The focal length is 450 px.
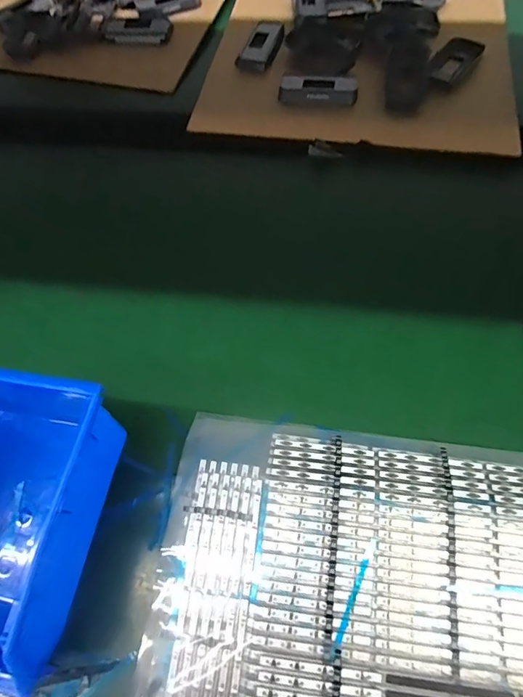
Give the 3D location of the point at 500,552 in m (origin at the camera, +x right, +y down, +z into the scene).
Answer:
(0.128, 0.109, 0.240)

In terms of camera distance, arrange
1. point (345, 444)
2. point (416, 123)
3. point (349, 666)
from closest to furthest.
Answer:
1. point (349, 666)
2. point (345, 444)
3. point (416, 123)

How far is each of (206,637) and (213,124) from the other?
41.1 centimetres

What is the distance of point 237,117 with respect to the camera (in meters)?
0.427

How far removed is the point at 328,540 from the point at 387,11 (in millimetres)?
535

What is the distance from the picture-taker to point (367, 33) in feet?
1.518

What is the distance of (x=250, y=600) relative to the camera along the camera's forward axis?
24.1 cm

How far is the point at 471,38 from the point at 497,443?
16.71 inches

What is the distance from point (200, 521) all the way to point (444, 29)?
0.534 m

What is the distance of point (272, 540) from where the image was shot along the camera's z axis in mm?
252

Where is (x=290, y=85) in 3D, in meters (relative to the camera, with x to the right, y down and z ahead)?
(0.028, -0.253, 0.430)

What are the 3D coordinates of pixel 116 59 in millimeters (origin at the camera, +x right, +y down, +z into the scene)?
(-161, -321, 496)

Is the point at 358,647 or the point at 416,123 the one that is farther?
the point at 416,123

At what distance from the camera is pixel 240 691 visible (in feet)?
0.732

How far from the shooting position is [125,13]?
53.1 cm

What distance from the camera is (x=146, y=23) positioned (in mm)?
513

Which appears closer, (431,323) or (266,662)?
(266,662)

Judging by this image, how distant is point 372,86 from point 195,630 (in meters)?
0.466

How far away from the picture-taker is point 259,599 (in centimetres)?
24.1

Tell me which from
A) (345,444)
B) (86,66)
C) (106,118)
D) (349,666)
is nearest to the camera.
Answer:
(349,666)

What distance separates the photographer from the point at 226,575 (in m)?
0.247

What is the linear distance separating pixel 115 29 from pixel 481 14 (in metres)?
0.407
